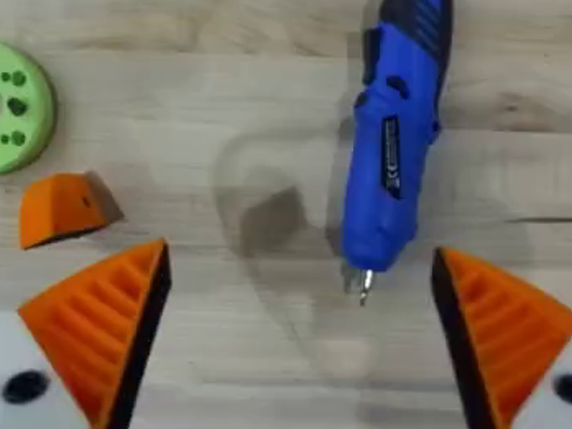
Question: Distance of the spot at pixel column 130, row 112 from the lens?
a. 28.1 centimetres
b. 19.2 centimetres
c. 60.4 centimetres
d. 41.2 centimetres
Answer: d.

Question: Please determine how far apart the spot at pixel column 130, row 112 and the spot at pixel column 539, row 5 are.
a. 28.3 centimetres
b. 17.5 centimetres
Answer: a.

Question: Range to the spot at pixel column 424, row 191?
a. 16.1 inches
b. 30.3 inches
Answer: a.

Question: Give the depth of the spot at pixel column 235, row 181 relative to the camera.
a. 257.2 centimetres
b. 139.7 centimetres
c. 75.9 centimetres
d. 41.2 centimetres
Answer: d.

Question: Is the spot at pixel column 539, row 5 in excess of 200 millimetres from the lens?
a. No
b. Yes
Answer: b.

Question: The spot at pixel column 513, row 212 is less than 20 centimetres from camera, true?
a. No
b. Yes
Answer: a.

